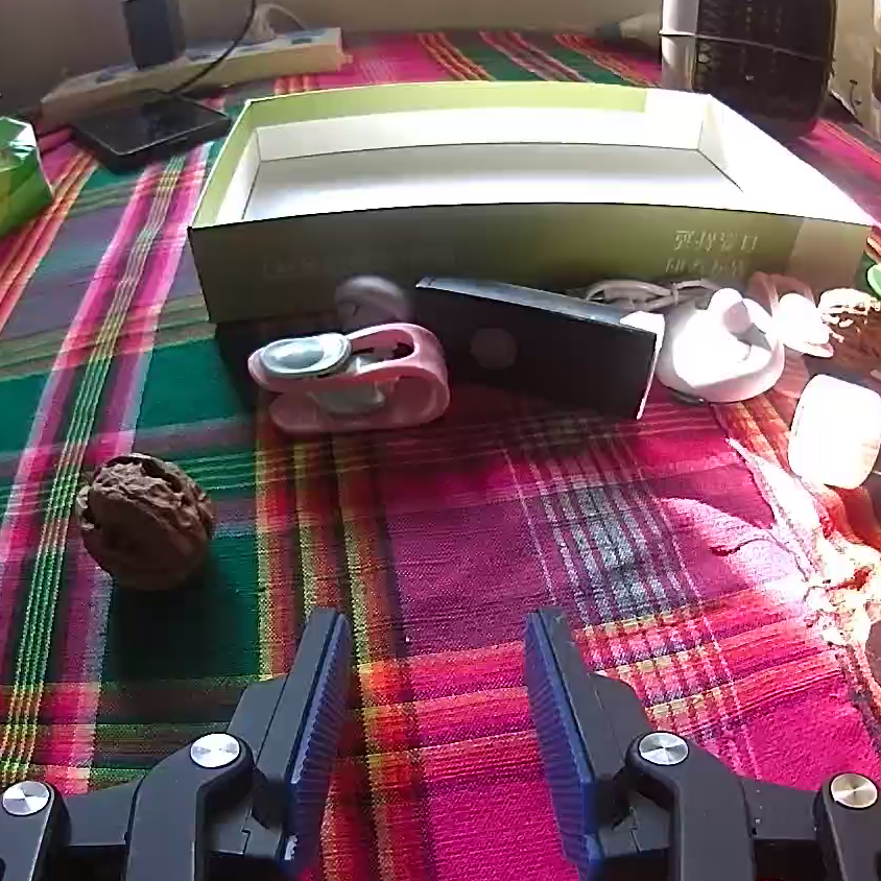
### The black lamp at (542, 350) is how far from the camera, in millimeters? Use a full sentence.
The camera is separated from the black lamp at (542, 350) by 164 millimeters.

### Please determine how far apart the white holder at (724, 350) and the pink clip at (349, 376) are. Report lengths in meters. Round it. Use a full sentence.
The Euclidean distance from the white holder at (724, 350) to the pink clip at (349, 376) measures 0.10 meters.

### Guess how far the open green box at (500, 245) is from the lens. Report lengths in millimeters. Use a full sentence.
The distance between the lens and the open green box at (500, 245) is 186 millimeters.

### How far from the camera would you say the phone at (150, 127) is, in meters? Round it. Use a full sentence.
The camera is separated from the phone at (150, 127) by 0.33 meters.

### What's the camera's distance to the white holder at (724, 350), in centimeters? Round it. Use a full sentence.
Relative to the camera, the white holder at (724, 350) sits at a depth of 16 centimeters.

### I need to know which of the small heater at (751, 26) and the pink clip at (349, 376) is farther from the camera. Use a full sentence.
Of the small heater at (751, 26) and the pink clip at (349, 376), the more distant from the viewpoint is the small heater.

